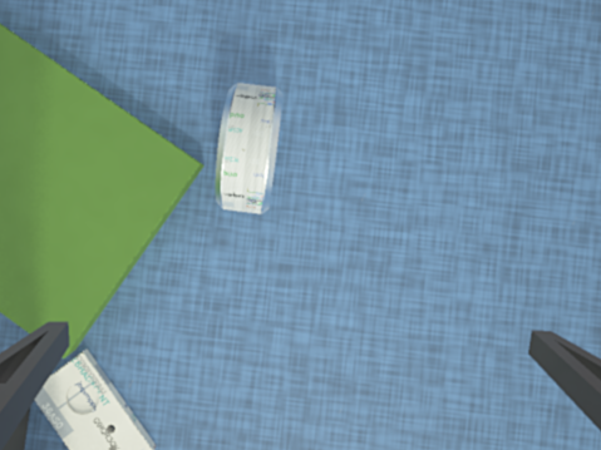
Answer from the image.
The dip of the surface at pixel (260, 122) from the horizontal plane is 18 deg.
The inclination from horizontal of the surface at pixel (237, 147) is 5 deg.
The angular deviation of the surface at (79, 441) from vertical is 90 deg.
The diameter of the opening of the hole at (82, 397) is 25 mm.
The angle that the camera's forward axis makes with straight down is 5 deg.
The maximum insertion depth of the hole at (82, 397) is 4 mm.
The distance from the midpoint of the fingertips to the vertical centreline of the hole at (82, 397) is 185 mm.
